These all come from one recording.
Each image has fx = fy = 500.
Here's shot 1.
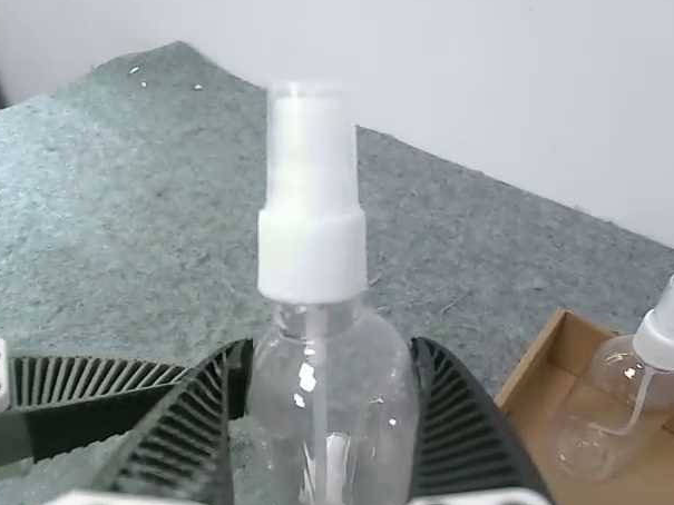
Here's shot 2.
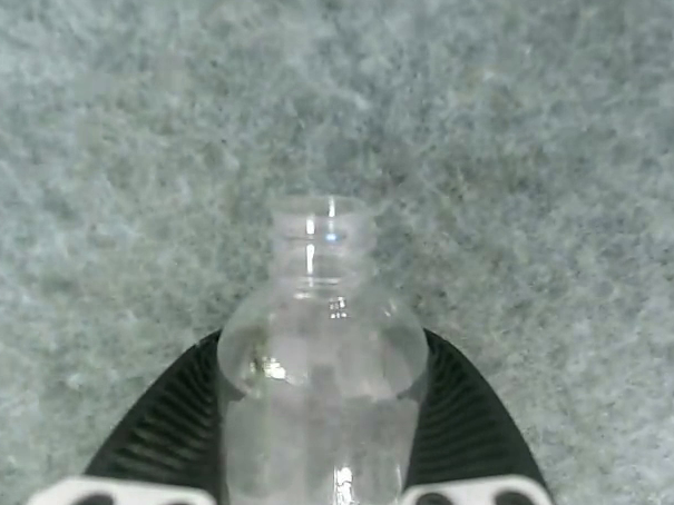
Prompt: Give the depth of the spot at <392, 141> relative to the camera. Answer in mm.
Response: 106 mm

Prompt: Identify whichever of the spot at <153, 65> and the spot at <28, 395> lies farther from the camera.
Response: the spot at <28, 395>

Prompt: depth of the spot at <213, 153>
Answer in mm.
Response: 106 mm

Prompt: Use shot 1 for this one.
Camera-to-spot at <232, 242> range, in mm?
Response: 451 mm

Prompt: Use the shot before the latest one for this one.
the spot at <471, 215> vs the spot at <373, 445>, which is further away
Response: the spot at <471, 215>

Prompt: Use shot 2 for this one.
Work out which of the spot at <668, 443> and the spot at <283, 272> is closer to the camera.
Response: the spot at <283, 272>

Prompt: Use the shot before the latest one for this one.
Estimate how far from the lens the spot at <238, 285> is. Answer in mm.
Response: 416 mm

